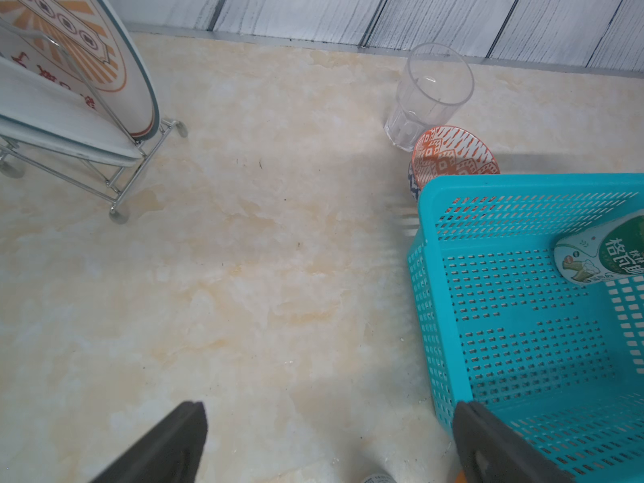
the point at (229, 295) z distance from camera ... 28.2cm
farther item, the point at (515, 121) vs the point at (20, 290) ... the point at (515, 121)
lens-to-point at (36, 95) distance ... 16.0cm
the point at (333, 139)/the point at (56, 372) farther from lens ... the point at (333, 139)
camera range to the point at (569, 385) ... 32.3cm
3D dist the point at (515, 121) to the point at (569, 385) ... 36.8cm
